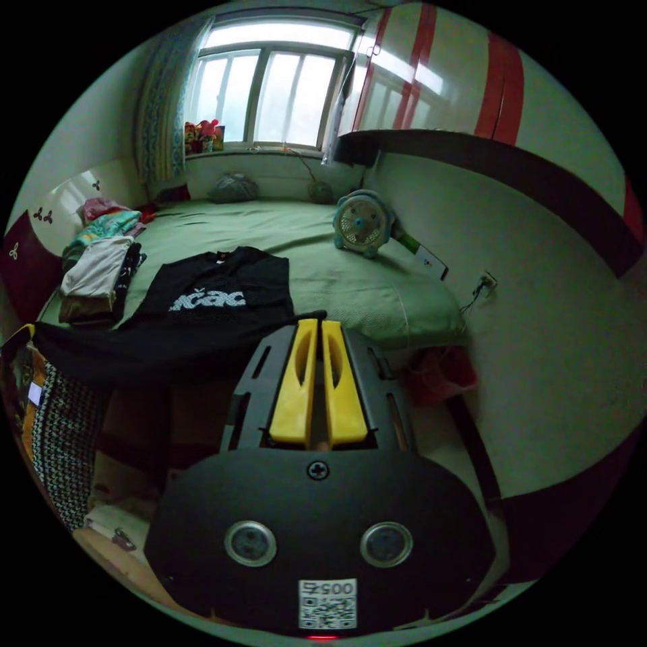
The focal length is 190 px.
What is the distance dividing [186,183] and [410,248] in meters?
2.159

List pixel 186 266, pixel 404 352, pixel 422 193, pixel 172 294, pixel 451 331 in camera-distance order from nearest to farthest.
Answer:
pixel 172 294
pixel 186 266
pixel 451 331
pixel 404 352
pixel 422 193

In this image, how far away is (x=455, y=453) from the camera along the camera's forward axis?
2.788 feet

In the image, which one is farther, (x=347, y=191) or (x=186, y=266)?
(x=347, y=191)

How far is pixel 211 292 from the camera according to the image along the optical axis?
1.879ft

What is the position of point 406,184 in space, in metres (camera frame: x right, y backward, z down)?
(0.647, -1.162, -1.143)

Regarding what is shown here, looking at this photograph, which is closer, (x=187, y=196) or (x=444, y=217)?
(x=444, y=217)

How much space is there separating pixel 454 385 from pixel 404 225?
3.978 ft

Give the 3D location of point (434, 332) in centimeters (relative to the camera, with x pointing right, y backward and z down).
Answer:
(45.1, -70.6, 1.6)

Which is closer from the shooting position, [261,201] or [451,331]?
[451,331]

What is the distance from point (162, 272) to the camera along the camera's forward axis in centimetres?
58.6

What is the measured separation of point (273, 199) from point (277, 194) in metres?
0.122

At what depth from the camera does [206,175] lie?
1.240m

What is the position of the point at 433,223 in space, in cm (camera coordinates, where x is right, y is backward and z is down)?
(72.3, -102.6, -70.1)

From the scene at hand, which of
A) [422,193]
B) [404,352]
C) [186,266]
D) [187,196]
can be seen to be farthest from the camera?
[187,196]

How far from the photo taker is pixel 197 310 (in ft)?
1.694

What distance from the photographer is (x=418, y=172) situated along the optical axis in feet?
3.338

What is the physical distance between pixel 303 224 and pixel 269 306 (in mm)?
816

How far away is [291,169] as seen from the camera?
4.715ft

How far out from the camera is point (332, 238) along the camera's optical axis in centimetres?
100.0

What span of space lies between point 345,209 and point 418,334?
701 mm

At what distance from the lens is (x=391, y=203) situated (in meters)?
1.380

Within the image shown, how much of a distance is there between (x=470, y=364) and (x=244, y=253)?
1.296 metres
